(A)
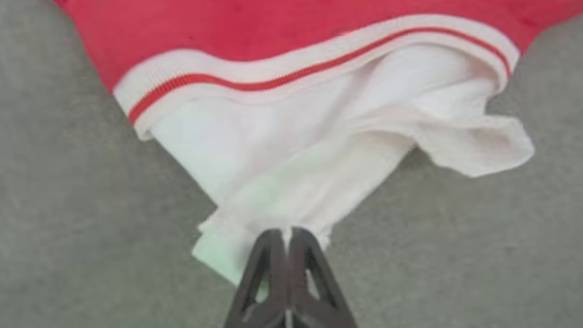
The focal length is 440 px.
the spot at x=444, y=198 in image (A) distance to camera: 18 cm
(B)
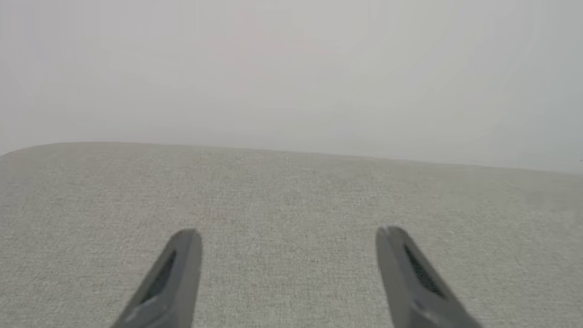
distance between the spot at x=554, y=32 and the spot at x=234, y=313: 61 cm
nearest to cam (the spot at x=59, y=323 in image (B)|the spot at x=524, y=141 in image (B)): The spot at x=59, y=323 in image (B)
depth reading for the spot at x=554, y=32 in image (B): 62 cm
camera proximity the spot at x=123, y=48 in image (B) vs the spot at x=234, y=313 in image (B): The spot at x=234, y=313 in image (B)
